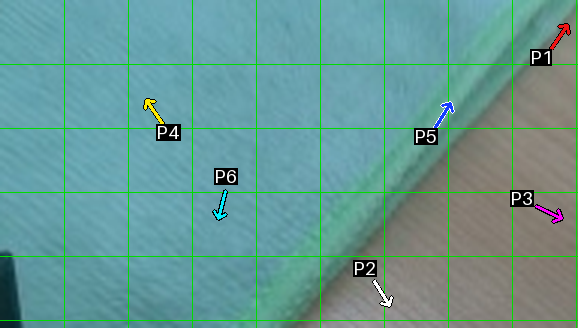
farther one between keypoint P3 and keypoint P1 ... Keypoint P1.
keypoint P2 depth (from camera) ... 123 millimetres.
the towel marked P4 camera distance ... 143 millimetres.
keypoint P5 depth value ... 142 millimetres.
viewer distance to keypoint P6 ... 127 millimetres.
